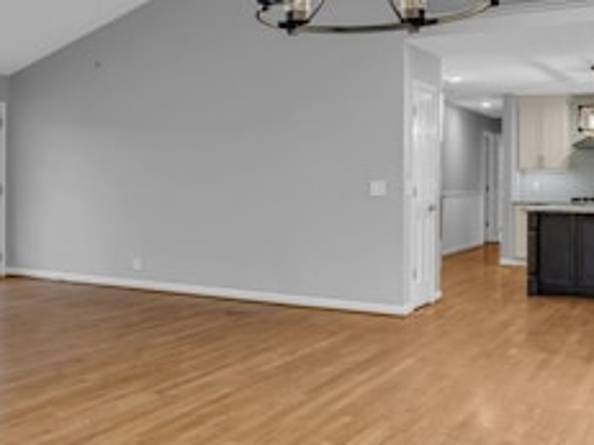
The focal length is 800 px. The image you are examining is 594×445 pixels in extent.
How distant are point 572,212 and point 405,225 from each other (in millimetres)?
2260

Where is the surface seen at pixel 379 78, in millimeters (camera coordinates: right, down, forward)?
(696, -1294, 7231)

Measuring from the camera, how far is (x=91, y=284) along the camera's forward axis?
8.76 metres

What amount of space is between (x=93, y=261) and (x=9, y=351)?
3.42 m

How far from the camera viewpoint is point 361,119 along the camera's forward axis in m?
7.32

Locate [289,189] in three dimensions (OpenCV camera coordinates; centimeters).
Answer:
(-11, -33, 768)

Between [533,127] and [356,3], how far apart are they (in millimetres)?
5198

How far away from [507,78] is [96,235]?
525cm

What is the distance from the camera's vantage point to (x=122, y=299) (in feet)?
25.7

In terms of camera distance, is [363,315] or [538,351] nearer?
[538,351]

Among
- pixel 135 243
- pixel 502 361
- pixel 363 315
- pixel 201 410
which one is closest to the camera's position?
pixel 201 410

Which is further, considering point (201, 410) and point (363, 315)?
point (363, 315)

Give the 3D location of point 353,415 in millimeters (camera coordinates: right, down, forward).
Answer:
(265, 990, 4284)

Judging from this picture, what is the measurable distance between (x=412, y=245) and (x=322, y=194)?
0.92 metres

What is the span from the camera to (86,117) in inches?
346

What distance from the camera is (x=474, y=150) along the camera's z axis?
14436 millimetres

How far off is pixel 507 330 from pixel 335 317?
1.38 meters

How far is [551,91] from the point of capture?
11.3 m

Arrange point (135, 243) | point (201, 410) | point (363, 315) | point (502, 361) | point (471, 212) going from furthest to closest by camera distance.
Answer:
point (471, 212)
point (135, 243)
point (363, 315)
point (502, 361)
point (201, 410)

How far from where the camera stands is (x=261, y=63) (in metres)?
7.76

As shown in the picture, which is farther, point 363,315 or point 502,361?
point 363,315

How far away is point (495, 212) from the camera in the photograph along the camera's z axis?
15417 mm

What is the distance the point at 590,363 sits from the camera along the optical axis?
570cm
